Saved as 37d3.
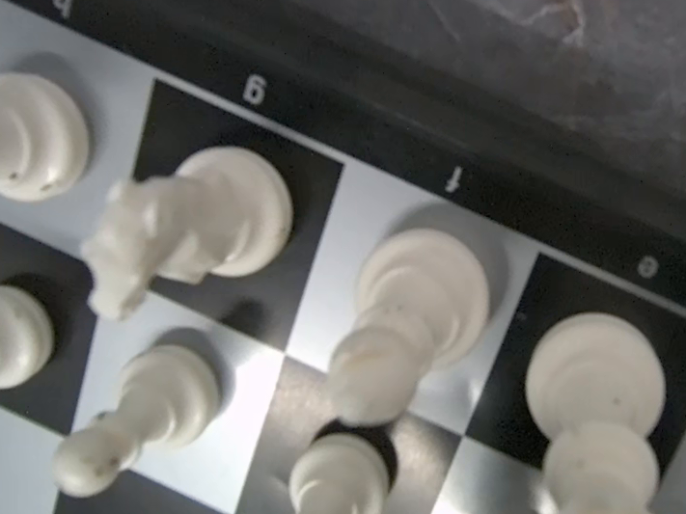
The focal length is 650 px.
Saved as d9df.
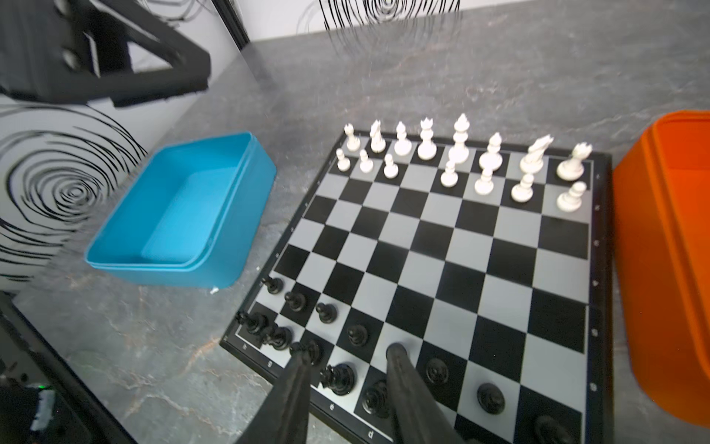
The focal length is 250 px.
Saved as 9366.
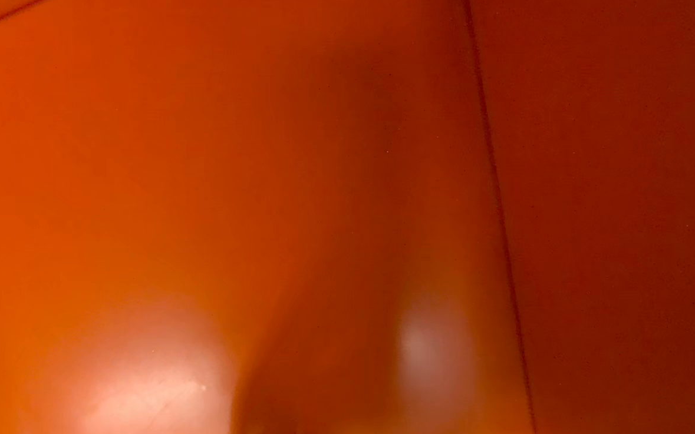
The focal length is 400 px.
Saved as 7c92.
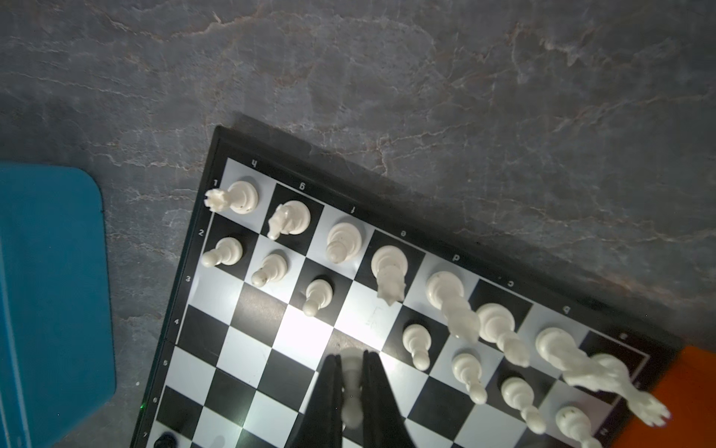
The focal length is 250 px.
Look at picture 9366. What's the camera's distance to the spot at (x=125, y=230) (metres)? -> 0.08 m
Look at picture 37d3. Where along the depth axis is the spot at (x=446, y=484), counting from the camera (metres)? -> 0.11 m
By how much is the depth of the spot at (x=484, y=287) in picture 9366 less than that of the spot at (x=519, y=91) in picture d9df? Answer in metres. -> 0.22 m
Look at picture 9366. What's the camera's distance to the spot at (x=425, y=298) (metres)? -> 0.09 m
